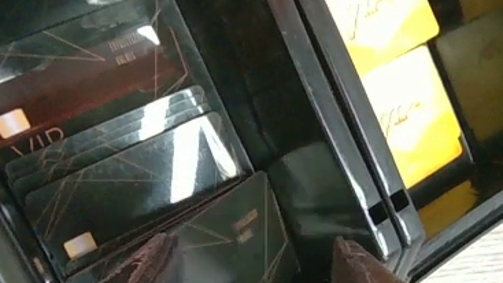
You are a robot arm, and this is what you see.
Tell me how far into the scene the VIP credit card near (x=177, y=168) sits, measured from the camera.
Options: 113 millimetres | 228 millimetres
Answer: 228 millimetres
What would a ruler say the VIP credit card near (x=177, y=168) is, lengthwise?
Options: 46 millimetres | 85 millimetres
Answer: 85 millimetres
Can you estimate how wide the VIP credit card near (x=177, y=168) actually is?
Options: 31 millimetres | 61 millimetres
Answer: 31 millimetres
